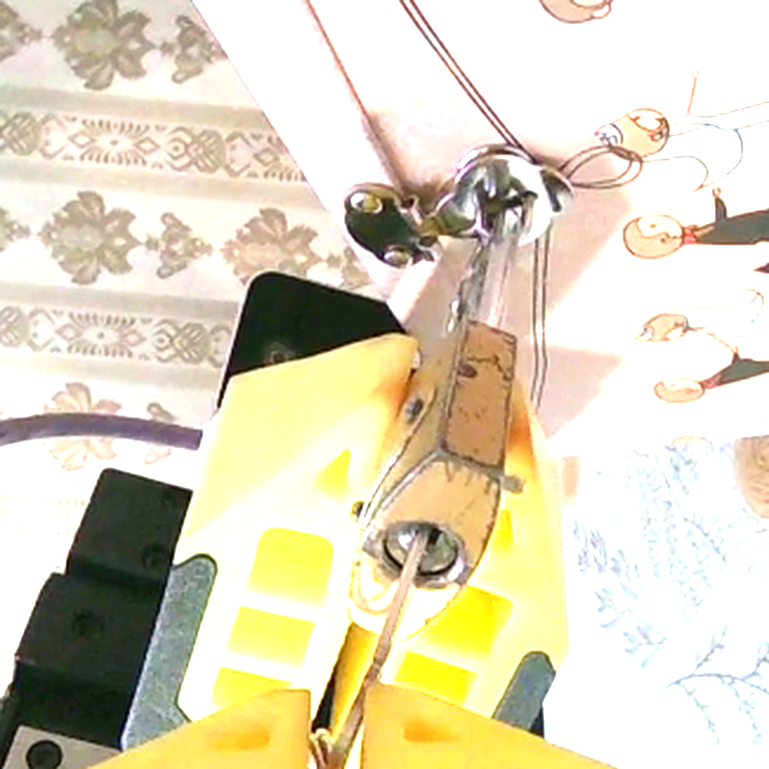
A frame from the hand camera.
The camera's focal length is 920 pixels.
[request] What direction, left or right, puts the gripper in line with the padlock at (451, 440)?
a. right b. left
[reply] a.
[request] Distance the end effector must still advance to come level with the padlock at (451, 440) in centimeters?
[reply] 1.2 centimeters
